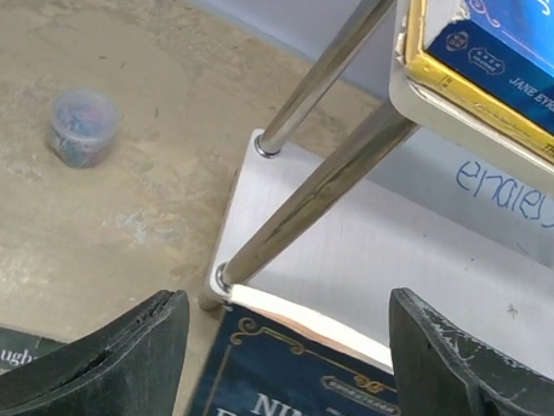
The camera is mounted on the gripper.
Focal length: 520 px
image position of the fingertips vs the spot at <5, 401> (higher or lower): Higher.
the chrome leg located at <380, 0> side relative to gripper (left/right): Right.
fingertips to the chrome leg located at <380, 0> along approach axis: 0.298 m.
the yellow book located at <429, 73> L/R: Right.
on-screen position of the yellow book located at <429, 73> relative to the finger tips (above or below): Above.
